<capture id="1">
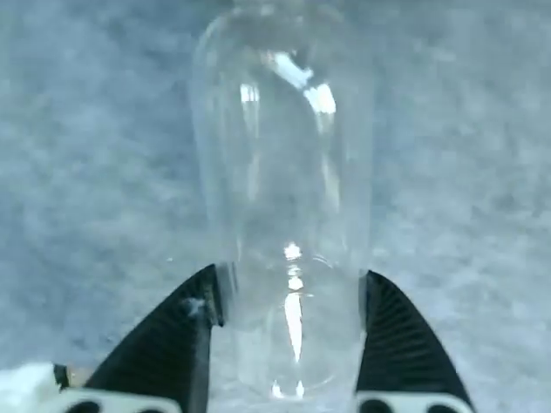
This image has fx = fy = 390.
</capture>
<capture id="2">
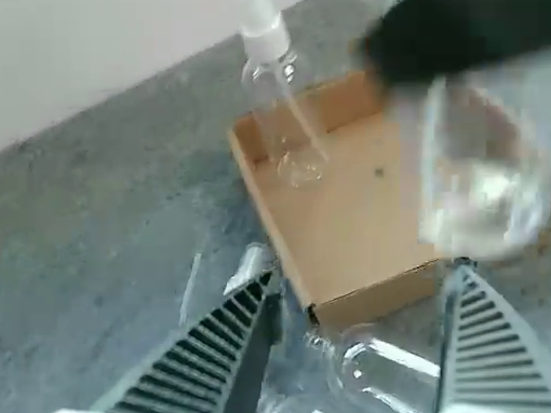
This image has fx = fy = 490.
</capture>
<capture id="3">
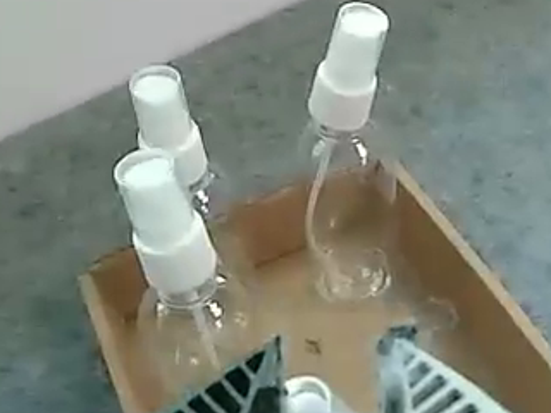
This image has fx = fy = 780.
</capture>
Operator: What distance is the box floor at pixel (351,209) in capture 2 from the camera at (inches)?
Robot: 12.0 inches
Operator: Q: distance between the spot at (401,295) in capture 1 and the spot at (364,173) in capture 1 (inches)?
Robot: 1.4 inches
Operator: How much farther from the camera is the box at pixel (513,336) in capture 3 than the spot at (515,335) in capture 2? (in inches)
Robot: 8.2 inches
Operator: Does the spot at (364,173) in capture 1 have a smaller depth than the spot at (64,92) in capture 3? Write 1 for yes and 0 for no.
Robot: 1
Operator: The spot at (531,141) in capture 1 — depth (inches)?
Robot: 4.3 inches
